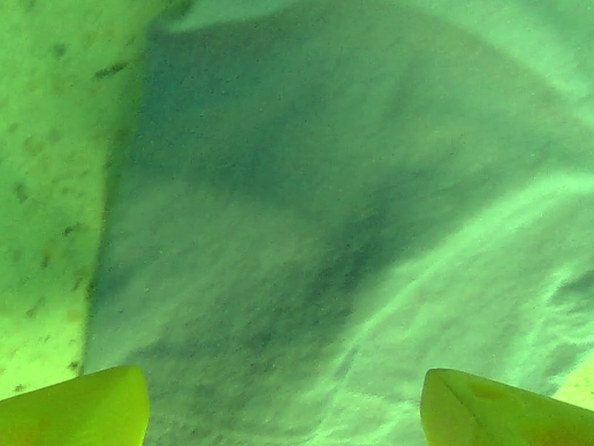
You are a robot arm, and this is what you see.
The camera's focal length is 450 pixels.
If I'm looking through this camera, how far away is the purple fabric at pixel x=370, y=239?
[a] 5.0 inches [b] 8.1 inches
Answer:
a
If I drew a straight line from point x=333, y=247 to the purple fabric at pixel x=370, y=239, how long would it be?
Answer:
0.4 inches
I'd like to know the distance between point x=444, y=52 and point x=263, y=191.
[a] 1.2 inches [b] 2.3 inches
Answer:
b
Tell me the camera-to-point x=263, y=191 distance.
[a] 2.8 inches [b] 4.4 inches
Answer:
b
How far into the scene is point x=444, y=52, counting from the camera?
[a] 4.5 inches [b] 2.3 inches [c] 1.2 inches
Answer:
a
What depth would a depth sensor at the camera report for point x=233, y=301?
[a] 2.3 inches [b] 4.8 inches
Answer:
b
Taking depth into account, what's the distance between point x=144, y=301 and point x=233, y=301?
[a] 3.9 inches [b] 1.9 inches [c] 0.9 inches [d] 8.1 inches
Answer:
c
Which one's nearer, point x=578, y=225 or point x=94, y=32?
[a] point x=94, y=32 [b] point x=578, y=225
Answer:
a
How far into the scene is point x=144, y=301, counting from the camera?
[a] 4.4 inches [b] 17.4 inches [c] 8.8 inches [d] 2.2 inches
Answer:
a
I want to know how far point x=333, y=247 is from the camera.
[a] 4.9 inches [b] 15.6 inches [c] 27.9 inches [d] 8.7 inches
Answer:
a
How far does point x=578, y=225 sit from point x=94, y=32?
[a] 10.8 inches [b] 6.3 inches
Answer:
b
